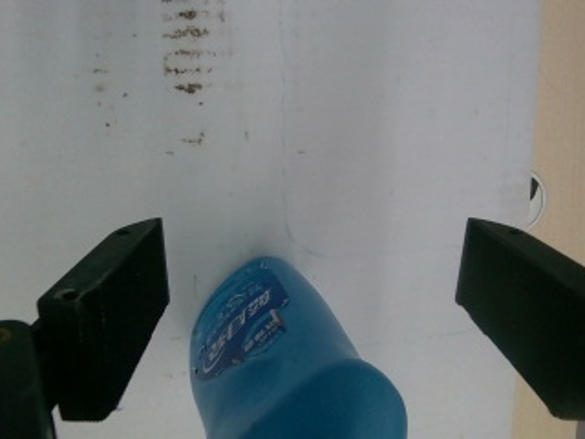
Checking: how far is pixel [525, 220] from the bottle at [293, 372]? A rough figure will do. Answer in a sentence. The direct distance between pixel [525, 220] and the bottle at [293, 372] works out to 273 millimetres.
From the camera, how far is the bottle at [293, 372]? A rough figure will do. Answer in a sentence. The camera sees the bottle at [293, 372] at a depth of 136 millimetres.
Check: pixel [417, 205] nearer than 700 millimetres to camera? yep
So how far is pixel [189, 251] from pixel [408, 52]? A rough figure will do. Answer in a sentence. Between pixel [189, 251] and pixel [408, 52], the distance is 209 millimetres.
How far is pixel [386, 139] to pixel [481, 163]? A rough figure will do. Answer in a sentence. In the real scene, pixel [386, 139] and pixel [481, 163] are separated by 82 millimetres, point to point.
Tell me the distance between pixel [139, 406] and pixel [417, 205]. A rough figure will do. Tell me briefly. Straight-line distance, pixel [139, 406] to pixel [417, 205]: 247 millimetres.
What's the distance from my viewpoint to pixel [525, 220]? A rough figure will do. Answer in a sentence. From the viewpoint of this photo, pixel [525, 220] is 327 millimetres away.
